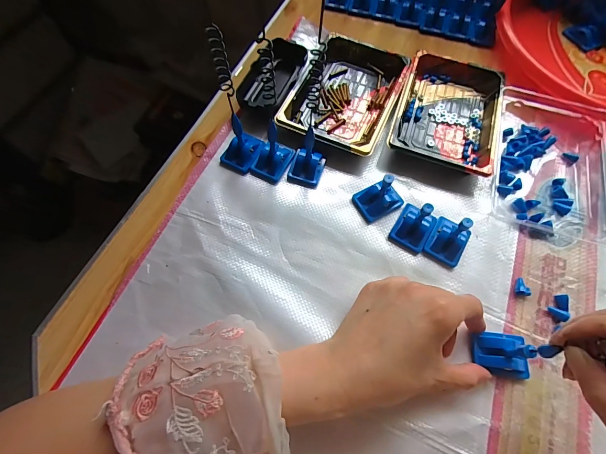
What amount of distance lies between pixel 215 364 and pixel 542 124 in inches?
17.36

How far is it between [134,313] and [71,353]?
0.056m

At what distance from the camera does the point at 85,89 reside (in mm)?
927

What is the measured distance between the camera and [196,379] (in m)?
0.192

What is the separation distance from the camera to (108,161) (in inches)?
36.30

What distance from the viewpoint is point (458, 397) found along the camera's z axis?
25.8 cm

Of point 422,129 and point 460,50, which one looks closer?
point 422,129

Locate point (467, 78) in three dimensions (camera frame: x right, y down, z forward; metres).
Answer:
(0.211, -0.190, 0.409)

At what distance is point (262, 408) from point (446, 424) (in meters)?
0.155

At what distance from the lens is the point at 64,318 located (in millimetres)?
278

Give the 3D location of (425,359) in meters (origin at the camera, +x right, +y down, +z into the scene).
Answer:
(0.085, 0.092, 0.222)

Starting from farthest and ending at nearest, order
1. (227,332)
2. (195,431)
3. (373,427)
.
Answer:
(373,427)
(227,332)
(195,431)

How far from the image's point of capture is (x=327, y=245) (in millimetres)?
312

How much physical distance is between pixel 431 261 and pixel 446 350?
8.1 centimetres

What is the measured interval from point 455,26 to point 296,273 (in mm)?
416

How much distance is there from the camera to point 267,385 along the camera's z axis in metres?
0.193

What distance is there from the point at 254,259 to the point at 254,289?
0.030m

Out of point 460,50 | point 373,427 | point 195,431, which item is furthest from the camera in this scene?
point 460,50

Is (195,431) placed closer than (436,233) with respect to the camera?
Yes

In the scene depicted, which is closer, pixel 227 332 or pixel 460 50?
pixel 227 332

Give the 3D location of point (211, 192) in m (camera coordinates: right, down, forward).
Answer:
(-0.094, -0.036, 0.333)

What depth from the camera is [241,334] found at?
21.5 centimetres

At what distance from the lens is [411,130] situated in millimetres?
373
